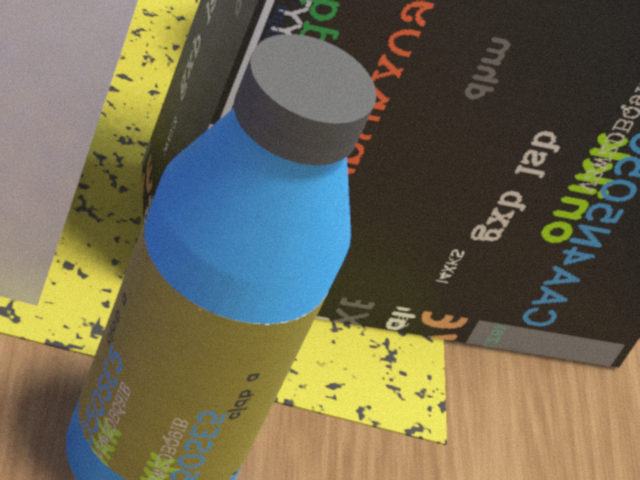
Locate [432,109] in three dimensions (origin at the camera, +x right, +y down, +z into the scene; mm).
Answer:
(31, -36, 477)

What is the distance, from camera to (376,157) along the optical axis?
0.49 metres

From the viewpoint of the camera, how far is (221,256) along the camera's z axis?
39.4 cm

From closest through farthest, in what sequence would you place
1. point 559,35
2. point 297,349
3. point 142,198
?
1. point 297,349
2. point 559,35
3. point 142,198

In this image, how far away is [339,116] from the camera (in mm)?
379

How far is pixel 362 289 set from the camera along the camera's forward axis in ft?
1.73

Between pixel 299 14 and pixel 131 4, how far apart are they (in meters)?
0.05

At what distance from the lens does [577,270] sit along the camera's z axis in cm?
53.0

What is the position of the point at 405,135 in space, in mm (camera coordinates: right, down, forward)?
(24, -30, 483)

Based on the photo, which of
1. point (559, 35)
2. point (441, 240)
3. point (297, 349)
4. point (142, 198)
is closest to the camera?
point (297, 349)

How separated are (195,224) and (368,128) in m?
0.10

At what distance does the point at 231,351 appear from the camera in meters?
0.41

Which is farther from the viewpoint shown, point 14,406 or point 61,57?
point 14,406

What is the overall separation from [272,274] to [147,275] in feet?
0.11

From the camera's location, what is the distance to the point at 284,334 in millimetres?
414

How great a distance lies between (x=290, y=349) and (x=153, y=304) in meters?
0.04

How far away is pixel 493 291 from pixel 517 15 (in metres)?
0.11

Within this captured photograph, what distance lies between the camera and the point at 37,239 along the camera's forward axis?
483 mm

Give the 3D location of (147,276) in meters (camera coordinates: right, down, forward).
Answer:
(-0.042, 0.009, 0.413)

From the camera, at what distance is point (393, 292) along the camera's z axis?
53.0 centimetres

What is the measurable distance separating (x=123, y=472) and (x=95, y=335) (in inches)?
2.50

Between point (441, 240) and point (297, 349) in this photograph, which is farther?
point (441, 240)
